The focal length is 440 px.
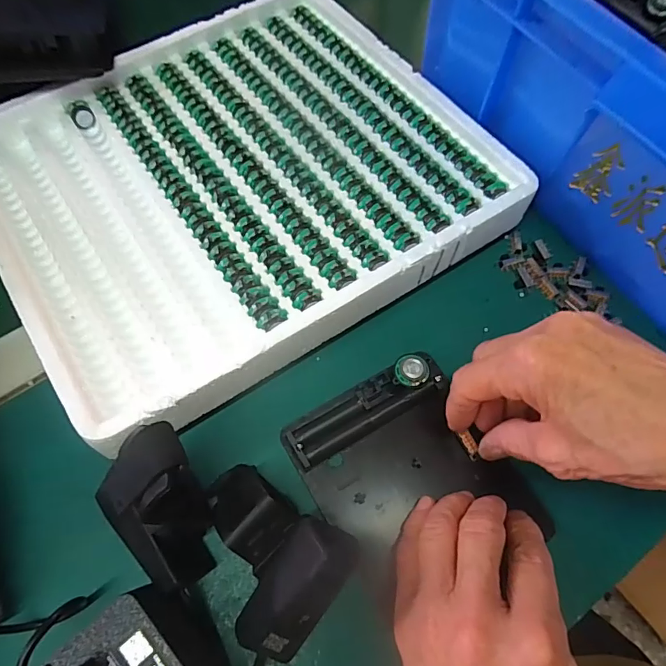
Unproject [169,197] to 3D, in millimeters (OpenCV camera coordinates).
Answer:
(-111, -89, 311)

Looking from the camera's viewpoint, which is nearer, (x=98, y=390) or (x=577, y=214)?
(x=98, y=390)

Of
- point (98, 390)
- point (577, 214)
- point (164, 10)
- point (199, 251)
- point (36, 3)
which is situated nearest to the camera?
point (98, 390)

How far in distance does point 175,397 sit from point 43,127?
0.866ft

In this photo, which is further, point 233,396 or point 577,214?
point 577,214

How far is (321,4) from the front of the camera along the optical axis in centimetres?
41.9

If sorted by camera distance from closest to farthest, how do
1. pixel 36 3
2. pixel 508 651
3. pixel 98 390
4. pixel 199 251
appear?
pixel 508 651
pixel 98 390
pixel 199 251
pixel 36 3

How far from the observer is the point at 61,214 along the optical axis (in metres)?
0.323

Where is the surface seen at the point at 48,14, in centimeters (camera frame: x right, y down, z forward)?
(-21.5, -23.5, 36.1)

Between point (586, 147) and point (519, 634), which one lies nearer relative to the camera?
point (519, 634)

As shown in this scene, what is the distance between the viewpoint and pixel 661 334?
1.012 ft

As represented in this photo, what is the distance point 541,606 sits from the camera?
0.564 ft

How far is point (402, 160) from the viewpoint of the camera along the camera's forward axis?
328 mm

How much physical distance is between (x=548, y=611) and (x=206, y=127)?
0.363 m

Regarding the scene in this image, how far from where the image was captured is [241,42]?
396 millimetres

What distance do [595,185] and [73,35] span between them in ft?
1.245

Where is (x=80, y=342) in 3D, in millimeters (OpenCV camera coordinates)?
(-156, 8, 270)

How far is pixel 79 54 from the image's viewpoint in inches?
13.77

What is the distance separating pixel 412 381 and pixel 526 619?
133 mm

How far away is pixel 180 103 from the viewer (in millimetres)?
358

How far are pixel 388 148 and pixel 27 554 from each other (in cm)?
34.1

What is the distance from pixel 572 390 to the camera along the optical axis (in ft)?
0.584

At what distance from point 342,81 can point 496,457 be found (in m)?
0.302
